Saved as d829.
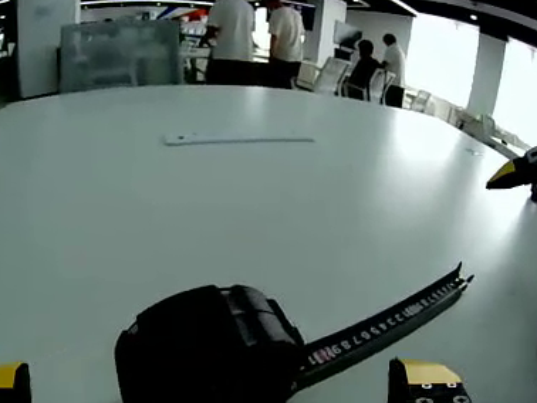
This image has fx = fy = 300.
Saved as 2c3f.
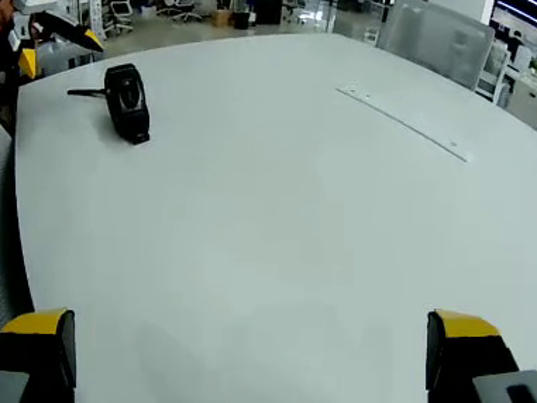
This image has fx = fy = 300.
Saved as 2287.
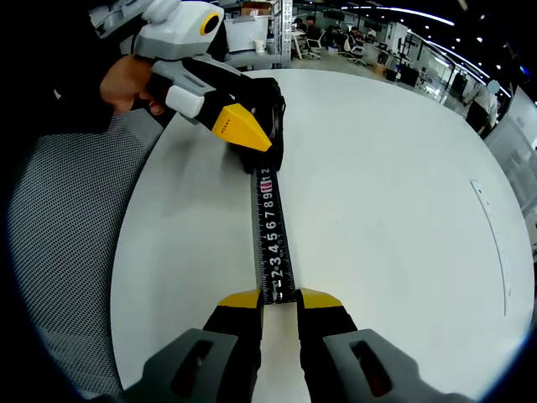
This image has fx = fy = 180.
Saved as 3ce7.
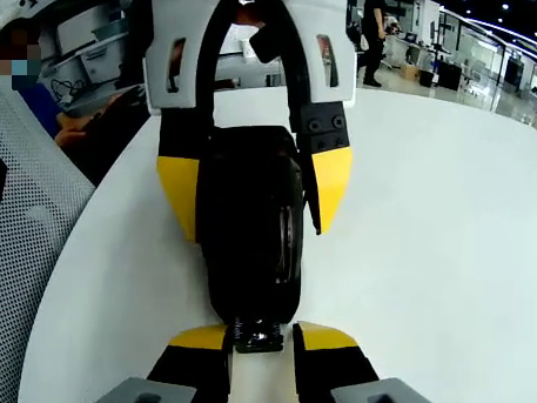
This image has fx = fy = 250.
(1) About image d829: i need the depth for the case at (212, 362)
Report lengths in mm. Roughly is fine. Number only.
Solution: 96
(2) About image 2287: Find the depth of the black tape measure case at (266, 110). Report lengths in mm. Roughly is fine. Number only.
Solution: 143
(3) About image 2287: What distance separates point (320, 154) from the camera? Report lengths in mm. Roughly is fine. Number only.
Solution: 205
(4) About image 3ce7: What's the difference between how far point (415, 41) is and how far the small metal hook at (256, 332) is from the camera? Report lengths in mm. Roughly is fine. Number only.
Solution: 3308
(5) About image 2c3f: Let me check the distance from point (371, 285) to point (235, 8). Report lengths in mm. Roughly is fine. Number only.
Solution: 5034
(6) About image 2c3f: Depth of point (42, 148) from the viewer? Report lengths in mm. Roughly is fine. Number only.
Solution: 325
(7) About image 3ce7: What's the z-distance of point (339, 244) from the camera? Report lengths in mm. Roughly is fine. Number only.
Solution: 171
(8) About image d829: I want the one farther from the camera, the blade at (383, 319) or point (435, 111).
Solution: point (435, 111)
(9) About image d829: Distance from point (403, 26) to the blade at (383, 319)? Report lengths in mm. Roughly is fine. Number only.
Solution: 6868
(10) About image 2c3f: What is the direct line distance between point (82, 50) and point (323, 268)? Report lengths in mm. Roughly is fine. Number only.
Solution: 1202
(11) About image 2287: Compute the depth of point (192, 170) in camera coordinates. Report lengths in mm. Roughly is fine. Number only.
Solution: 196
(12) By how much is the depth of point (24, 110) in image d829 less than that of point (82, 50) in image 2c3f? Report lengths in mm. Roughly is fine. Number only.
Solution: 322
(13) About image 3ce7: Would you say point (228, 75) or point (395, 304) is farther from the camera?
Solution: point (228, 75)
